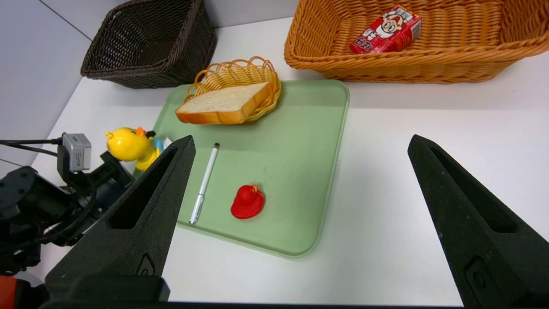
### The spot at column 444, row 283 nearer to the lens than the spot at column 46, row 255?
yes

### Compare the depth of the spot at column 2, row 105 and the spot at column 184, row 57. Which is farther?
spot at column 2, row 105

### How far apart are the spot at column 242, row 87 and the spot at column 184, row 57 in real space, point to point in cm?
13.5

### From this vantage point, how far off is the spot at column 242, row 87 in cm?
45.6

### Depth of the spot at column 47, row 23 from the viewer in cm?
73.3

### depth of the spot at column 26, row 47
Report lengths in cm.
70.1

### From the spot at column 26, row 47, how far is the spot at column 46, row 255 in cm?
53.0

